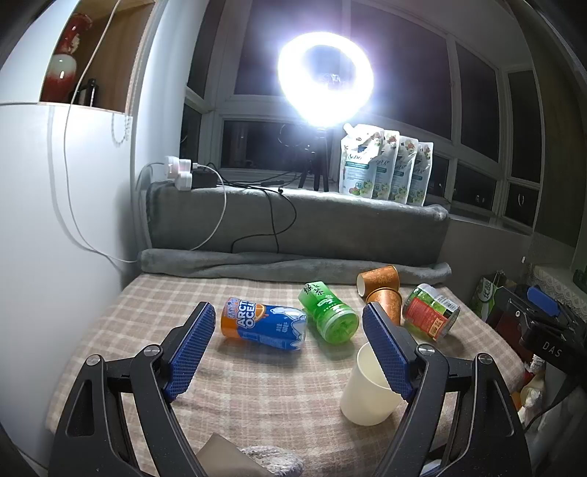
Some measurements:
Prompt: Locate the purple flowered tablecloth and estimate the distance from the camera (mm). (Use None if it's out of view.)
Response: None

Prompt: In this picture, how far from the camera is the spot at pixel (x=377, y=397), in mm?
Response: Around 172 mm.

Prompt: Where in the image can you see a checked tablecloth? (Use None if it's out of view.)
Response: (x=257, y=389)

Prompt: What is the distance between the camera and the spot at pixel (x=463, y=288), in mm?
Response: It's about 636 mm away.

